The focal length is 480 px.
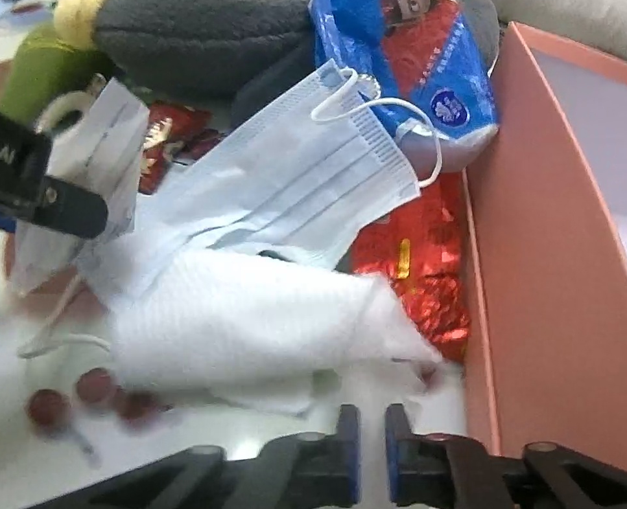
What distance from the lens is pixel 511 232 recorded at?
19.4 cm

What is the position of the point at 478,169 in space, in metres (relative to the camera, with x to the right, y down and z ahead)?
(0.088, -0.047, 0.250)

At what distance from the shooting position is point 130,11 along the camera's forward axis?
259 mm

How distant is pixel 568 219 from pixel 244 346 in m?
0.131

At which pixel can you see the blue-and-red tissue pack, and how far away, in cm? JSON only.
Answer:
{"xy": [410, 48], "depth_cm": 24.3}

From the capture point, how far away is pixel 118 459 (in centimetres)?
18.0

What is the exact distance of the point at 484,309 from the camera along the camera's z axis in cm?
20.9

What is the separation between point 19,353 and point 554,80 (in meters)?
0.329

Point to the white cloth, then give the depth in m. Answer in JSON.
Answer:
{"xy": [255, 326], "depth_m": 0.191}

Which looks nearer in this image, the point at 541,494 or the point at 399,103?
the point at 541,494

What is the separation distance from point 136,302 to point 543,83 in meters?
0.201

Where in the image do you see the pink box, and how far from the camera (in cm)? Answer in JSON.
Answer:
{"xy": [548, 261], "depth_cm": 15.9}

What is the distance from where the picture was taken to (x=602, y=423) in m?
0.108

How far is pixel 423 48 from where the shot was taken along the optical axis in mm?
239

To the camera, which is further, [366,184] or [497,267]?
[366,184]

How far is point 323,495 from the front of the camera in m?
0.088

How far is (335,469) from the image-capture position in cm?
9.0

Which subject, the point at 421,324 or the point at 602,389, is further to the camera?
the point at 421,324

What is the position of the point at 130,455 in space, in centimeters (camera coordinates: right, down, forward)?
(-8.0, 8.3, 18.2)
